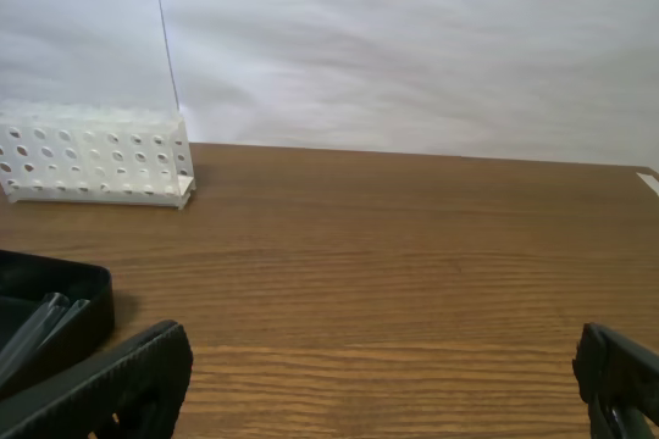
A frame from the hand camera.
**Lateral offset direction of the black plastic tray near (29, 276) relative to the TCP: left or right?**
Left.

**find the forward offset of the black plastic tray from the fingertips along the approach axis
(Unit: centimetres)**
17.9 cm.

